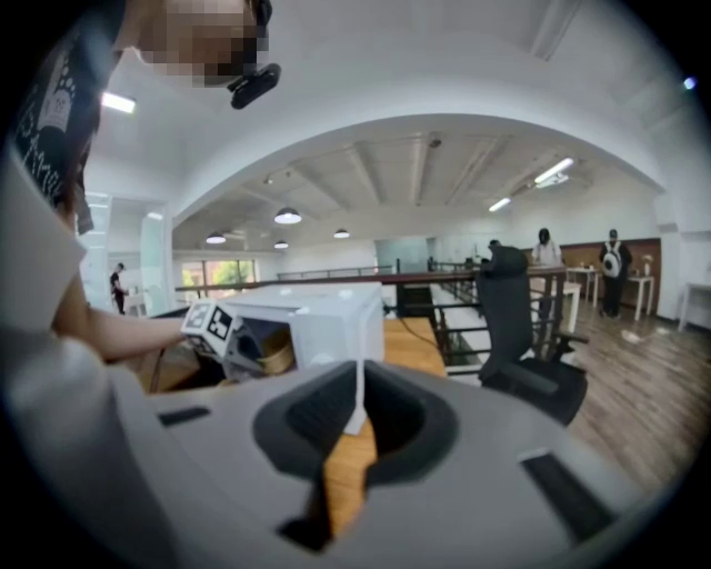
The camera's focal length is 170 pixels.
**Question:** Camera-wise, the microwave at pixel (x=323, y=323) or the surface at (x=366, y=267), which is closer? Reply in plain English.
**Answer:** The nearer to the camera, of the microwave at pixel (x=323, y=323) and the surface at (x=366, y=267), is the microwave at pixel (x=323, y=323).

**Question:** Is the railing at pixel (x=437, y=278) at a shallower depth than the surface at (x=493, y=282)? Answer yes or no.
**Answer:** no

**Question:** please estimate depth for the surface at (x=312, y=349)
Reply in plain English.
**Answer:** The surface at (x=312, y=349) has a depth from the camera of 9.4in.

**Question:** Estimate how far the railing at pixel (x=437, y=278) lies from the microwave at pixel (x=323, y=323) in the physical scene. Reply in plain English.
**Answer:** The distance separating the microwave at pixel (x=323, y=323) and the railing at pixel (x=437, y=278) is roughly 39.5in.

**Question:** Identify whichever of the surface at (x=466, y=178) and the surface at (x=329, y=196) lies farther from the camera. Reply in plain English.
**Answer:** Of the two, the surface at (x=466, y=178) and the surface at (x=329, y=196), the farther is the surface at (x=329, y=196).

